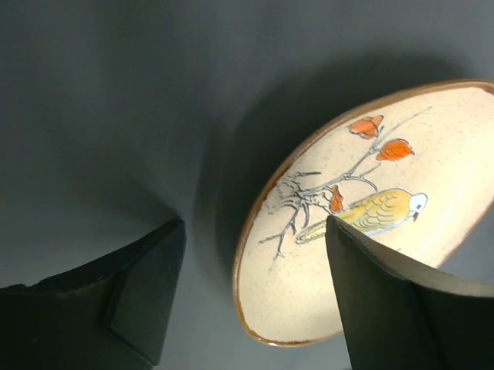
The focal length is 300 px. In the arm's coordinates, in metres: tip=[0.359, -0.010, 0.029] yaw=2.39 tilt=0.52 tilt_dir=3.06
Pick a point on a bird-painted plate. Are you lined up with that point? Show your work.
Bird-painted plate: pixel (400, 166)
Where the gripper would land: (252, 224)
Gap right in the image: about 0.097 m
Gap up in the image: about 0.009 m
Image right, in the arm's axes = (cos(yaw), sin(yaw)) = (cos(2.39), sin(2.39)) = (-0.731, 0.683)
Image up, in the arm's axes = (-sin(yaw), cos(yaw)) = (-0.683, -0.731)
Move = gap right * image right + gap up * image up = 0.097 * (-0.731, 0.683) + 0.009 * (-0.683, -0.731) = (-0.077, 0.060) m
New position = tip + move = (0.359, -0.010) + (-0.077, 0.060) = (0.282, 0.050) m
Distance to move = sqrt((-0.077)^2 + 0.060^2) = 0.098 m
Lined up (within 0.02 m)? 0.098 >= 0.02, so no
